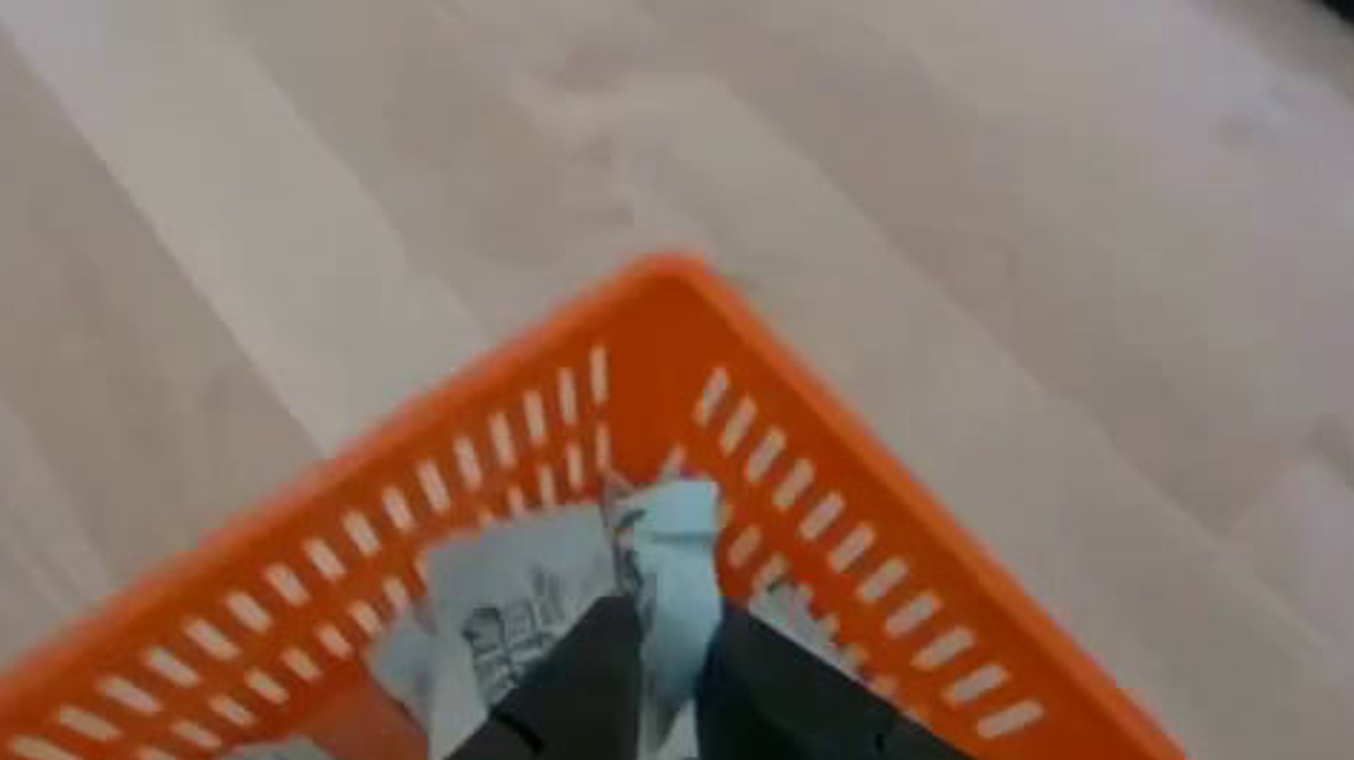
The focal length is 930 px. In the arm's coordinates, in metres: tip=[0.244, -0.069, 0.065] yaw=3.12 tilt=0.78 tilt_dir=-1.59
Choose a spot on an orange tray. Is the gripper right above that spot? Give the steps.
Orange tray: pixel (853, 560)
Going straight down, the gripper lands at: (625, 729)
Offset right in the image ≈ 0.036 m
Offset up in the image ≈ 0.021 m
Image right, in the arm's axes = (cos(yaw), sin(yaw)) = (cos(3.12), sin(3.12)) = (-1.000, 0.022)
Image up, in the arm's axes = (-sin(yaw), cos(yaw)) = (-0.022, -1.000)
Move = offset right · image right + offset up · image up = 0.036 · (-1.000, 0.022) + 0.021 · (-0.022, -1.000) = (-0.036, -0.020) m
Target = tip + move = (0.244, -0.069) + (-0.036, -0.020) = (0.208, -0.089) m
Length of the move = √((-0.036)² + (-0.020)²) = 0.041 m
Lined up (within 0.02 m)? 0.041 ≥ 0.02, so no
